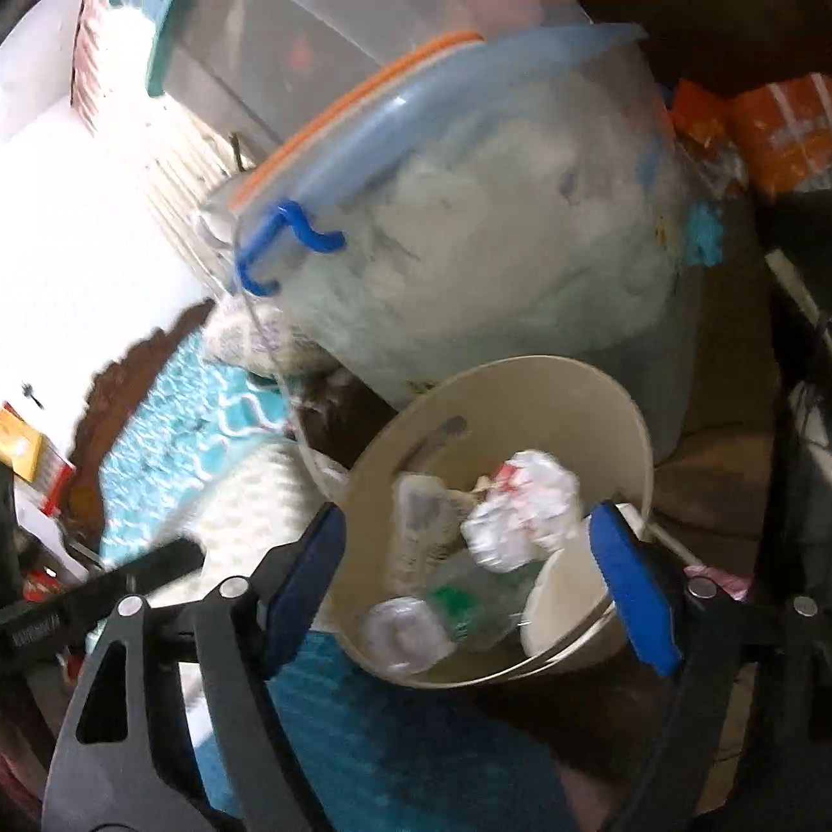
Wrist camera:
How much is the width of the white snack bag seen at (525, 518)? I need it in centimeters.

Looks like 6.3 cm.

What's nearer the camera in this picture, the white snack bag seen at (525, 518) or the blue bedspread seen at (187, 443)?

That would be the white snack bag.

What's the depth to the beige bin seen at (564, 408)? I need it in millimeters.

About 256 mm.

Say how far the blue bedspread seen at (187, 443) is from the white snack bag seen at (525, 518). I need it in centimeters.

They're about 122.7 cm apart.

